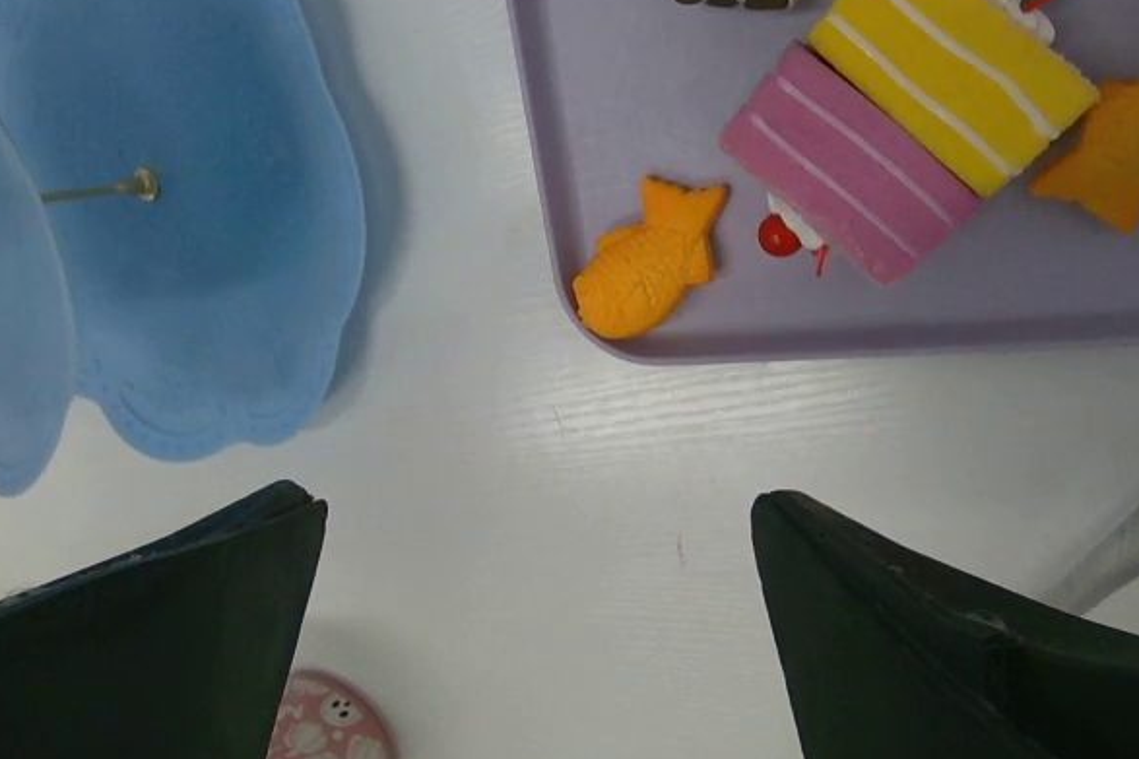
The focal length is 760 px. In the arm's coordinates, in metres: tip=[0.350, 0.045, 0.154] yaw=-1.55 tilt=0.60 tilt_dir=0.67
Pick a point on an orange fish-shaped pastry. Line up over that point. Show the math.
Orange fish-shaped pastry: pixel (645, 268)
Going straight down, the gripper lands at: (692, 312)
Offset right in the image ≈ -0.014 m
Offset up in the image ≈ 0.017 m
Image right, in the arm's axes = (cos(yaw), sin(yaw)) = (cos(-1.55), sin(-1.55)) = (0.021, -1.000)
Image up, in the arm's axes = (-sin(yaw), cos(yaw)) = (1.000, 0.021)
Move = offset right · image right + offset up · image up = -0.014 · (0.021, -1.000) + 0.017 · (1.000, 0.021) = (0.017, 0.014) m
Target = tip + move = (0.350, 0.045) + (0.017, 0.014) = (0.367, 0.059) m
Distance to move = √(0.017² + 0.014²) = 0.022 m
Lined up before moving (within 0.02 m)? 0.022 ≥ 0.02, so no
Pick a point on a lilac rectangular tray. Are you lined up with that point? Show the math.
Lilac rectangular tray: pixel (637, 76)
Going straight down, the gripper lands at: (692, 312)
Offset right in the image ≈ -0.024 m
Offset up in the image ≈ 0.077 m
Image right, in the arm's axes = (cos(yaw), sin(yaw)) = (cos(-1.55), sin(-1.55)) = (0.021, -1.000)
Image up, in the arm's axes = (-sin(yaw), cos(yaw)) = (1.000, 0.021)
Move = offset right · image right + offset up · image up = -0.024 · (0.021, -1.000) + 0.077 · (1.000, 0.021) = (0.076, 0.026) m
Target = tip + move = (0.350, 0.045) + (0.076, 0.026) = (0.426, 0.071) m
Distance to move = √(0.076² + 0.026²) = 0.080 m
Lined up (within 0.02 m)? 0.080 ≥ 0.02, so no
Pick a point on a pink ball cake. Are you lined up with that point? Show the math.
Pink ball cake: pixel (878, 200)
Going straight down, the gripper lands at: (692, 312)
Offset right in the image ≈ 0.054 m
Offset up in the image ≈ 0.046 m
Image right, in the arm's axes = (cos(yaw), sin(yaw)) = (cos(-1.55), sin(-1.55)) = (0.021, -1.000)
Image up, in the arm's axes = (-sin(yaw), cos(yaw)) = (1.000, 0.021)
Move = offset right · image right + offset up · image up = 0.054 · (0.021, -1.000) + 0.046 · (1.000, 0.021) = (0.047, -0.053) m
Target = tip + move = (0.350, 0.045) + (0.047, -0.053) = (0.397, -0.008) m
Distance to move = √(0.047² + (-0.053)²) = 0.071 m
Lined up (within 0.02 m)? 0.071 ≥ 0.02, so no
